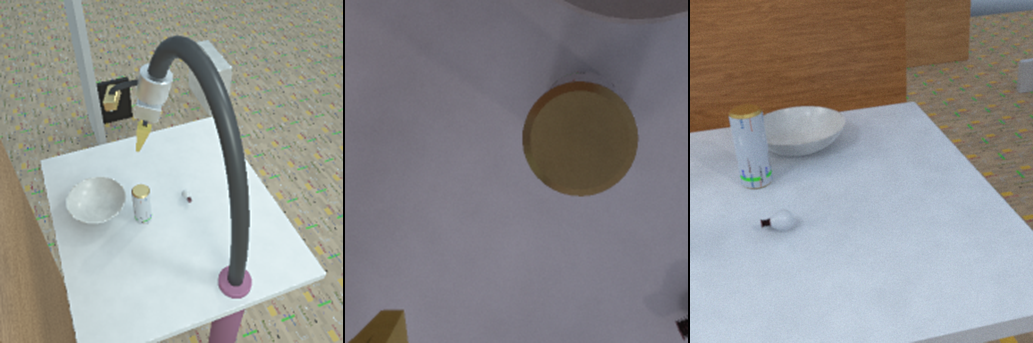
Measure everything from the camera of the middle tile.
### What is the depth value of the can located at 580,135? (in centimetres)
The depth is 30.0 cm.

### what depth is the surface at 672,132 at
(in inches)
Depth: 16.8 in.

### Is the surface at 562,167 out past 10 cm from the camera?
yes

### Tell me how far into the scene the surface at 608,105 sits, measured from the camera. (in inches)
11.6 in, roughly.

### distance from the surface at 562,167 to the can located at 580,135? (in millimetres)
Around 17 mm, point to point.

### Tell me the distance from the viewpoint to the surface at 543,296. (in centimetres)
Approximately 45.7 cm.

